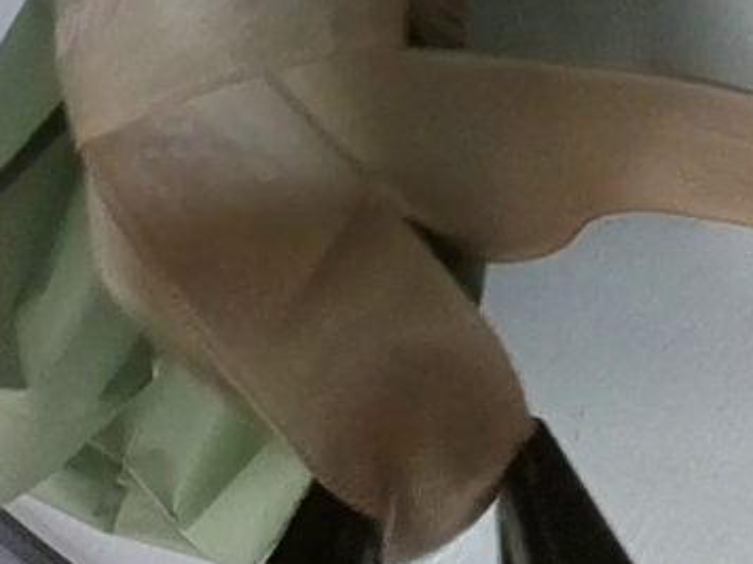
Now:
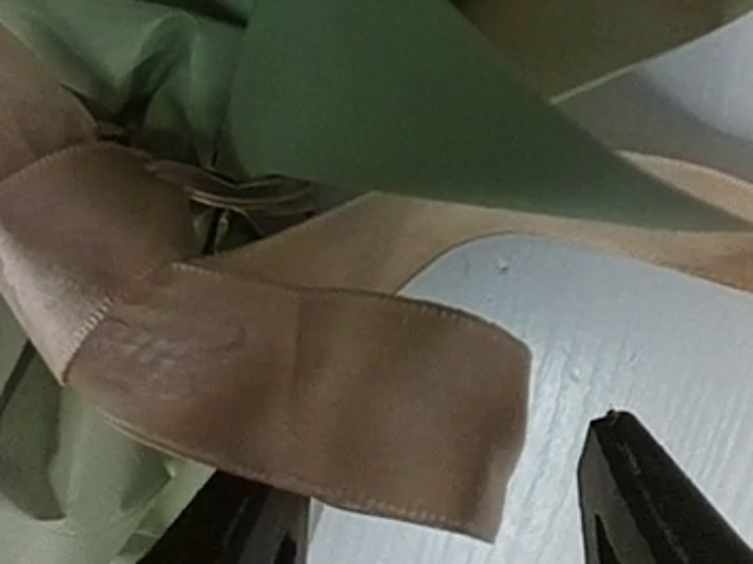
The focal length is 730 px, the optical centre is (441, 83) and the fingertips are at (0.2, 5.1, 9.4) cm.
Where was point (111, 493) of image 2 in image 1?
[94, 372]
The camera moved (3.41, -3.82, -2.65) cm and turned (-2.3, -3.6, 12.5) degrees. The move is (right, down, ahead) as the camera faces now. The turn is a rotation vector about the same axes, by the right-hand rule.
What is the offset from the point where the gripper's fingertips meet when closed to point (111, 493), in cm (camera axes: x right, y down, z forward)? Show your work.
Match in image 1: (94, 372)
Lens distortion: too large to triangulate
Depth by eye: about 12.9 cm
Right of the camera: about -7.1 cm
Down from the camera: about 8.8 cm
From the fingertips = (right, down, depth) - fingertips = (-7.1, 8.8, 12.9) - (0.2, 5.1, 9.4) = (-7.3, 3.7, 3.5) cm
Between the fingers? no
